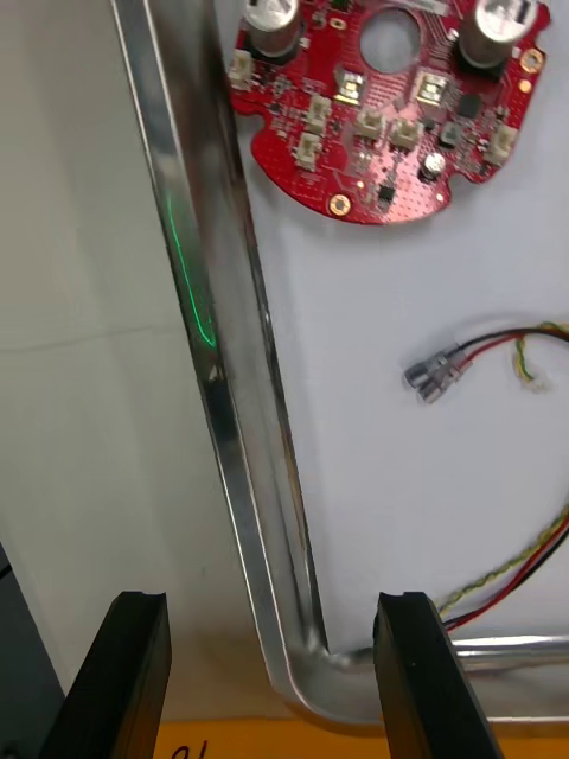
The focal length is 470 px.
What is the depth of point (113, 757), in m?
0.07
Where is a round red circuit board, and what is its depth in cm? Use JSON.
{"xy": [390, 106], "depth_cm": 14.0}
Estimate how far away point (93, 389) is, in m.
0.20
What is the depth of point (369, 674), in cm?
21.7
